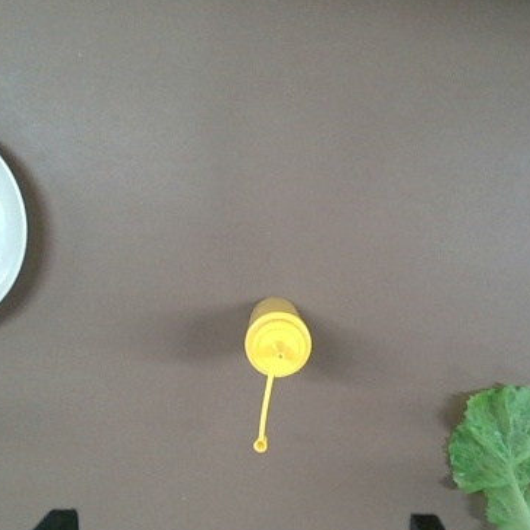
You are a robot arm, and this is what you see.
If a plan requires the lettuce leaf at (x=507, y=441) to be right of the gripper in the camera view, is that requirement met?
yes
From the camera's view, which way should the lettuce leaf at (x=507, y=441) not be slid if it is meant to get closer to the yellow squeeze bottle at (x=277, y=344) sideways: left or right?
right
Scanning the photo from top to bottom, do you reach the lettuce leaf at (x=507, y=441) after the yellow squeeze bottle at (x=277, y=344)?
yes
